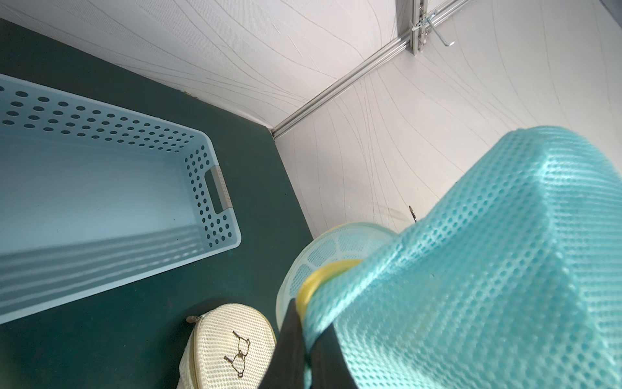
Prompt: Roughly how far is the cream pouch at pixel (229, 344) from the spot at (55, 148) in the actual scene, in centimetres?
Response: 33

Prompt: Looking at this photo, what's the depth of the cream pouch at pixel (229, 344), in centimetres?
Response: 32

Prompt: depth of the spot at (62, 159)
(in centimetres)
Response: 28

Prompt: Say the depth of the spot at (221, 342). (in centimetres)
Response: 31

